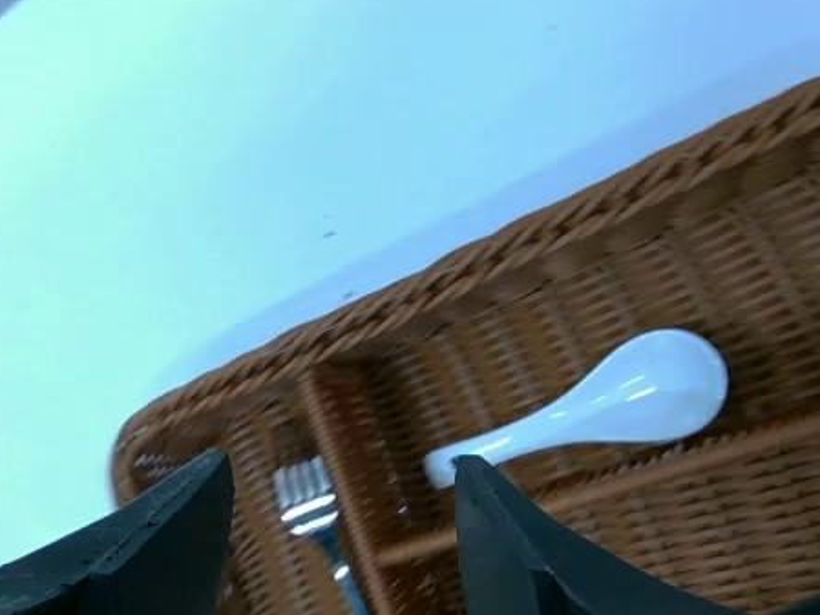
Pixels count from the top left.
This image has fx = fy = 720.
For the longest reach from an image edge to the brown woven wicker tray at 777,234, should the arm enter from the right or left edge?
Answer:
left
Suppose the image is cut in two down the middle and only the right piece is saved. Is the part of the brown woven wicker tray at 777,234 in the saved piece?
Answer:
yes
